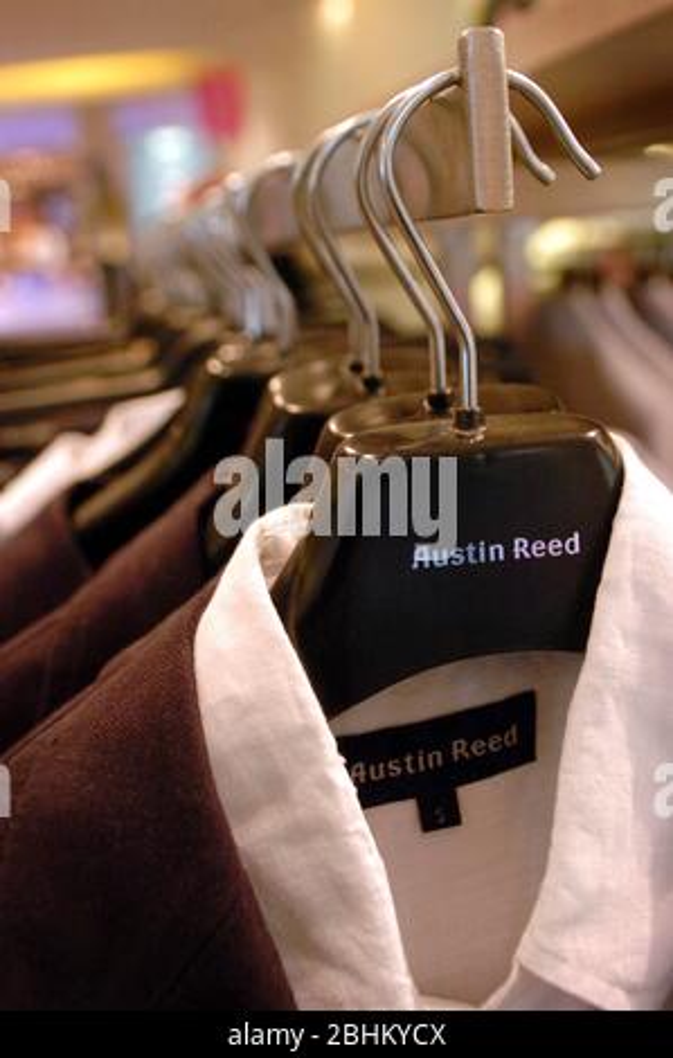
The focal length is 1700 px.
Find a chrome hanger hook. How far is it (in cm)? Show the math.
Location: (415, 237)
Endpoints: (455, 422), (509, 75)
Size in the image = sqrt((509 - 455)^2 + (422 - 75)^2) = 351 px
Real size: about 9.5 cm
Depth = focal length * real size / size in the image = 1700 * 9.5 / 351 = 46.0 cm
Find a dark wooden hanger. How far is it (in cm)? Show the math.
Location: (494, 512)
Endpoints: (413, 674), (566, 124)
Size in the image = sqrt((566 - 413)^2 + (674 - 124)^2) = 571 px
Real size: about 15.5 cm
Depth = focal length * real size / size in the image = 1700 * 15.5 / 571 = 46.1 cm
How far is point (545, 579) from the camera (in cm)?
46.9
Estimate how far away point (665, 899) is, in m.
0.459
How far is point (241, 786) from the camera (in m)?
0.452
